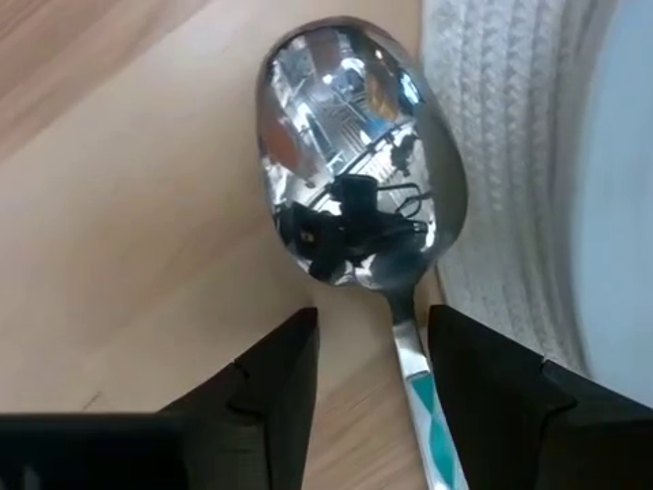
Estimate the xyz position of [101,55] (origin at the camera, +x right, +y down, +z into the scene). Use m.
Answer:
(-0.048, -0.041, 0.094)

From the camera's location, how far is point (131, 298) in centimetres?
10.7

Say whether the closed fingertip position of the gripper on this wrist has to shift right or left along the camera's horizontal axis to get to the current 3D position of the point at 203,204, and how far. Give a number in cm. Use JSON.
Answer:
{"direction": "left", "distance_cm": 4.0}

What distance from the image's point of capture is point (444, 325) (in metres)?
0.093

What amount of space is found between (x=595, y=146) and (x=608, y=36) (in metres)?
0.023

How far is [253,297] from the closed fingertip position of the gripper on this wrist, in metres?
0.030

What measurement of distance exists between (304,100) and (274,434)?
57mm

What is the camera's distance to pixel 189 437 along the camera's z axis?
0.116 ft

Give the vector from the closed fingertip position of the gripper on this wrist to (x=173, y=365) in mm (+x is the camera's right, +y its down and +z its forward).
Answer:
(-50, 11, 3)

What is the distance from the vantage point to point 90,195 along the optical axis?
10.0 centimetres

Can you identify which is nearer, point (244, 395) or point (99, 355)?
point (244, 395)

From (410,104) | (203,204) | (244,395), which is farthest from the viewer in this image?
(203,204)

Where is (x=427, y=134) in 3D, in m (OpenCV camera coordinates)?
(0.020, -0.021, 0.085)

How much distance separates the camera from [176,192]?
0.102m

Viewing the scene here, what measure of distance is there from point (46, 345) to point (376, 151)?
9.2 cm

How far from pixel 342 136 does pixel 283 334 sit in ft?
0.131

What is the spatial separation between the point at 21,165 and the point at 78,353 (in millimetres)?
46

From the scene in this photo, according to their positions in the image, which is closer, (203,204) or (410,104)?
(410,104)

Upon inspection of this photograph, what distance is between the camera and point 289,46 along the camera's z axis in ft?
0.270

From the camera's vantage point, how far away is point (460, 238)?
0.336ft

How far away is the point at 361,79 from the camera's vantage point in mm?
81

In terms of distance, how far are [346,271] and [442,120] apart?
0.036 m

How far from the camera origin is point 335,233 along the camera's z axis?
8.6 cm

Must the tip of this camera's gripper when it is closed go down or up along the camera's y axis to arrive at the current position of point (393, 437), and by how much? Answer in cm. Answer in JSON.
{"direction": "down", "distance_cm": 3.4}

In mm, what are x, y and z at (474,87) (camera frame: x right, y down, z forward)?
(32, -34, 95)

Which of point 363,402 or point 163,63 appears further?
point 363,402

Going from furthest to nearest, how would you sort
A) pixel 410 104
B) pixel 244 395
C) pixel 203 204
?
1. pixel 203 204
2. pixel 410 104
3. pixel 244 395
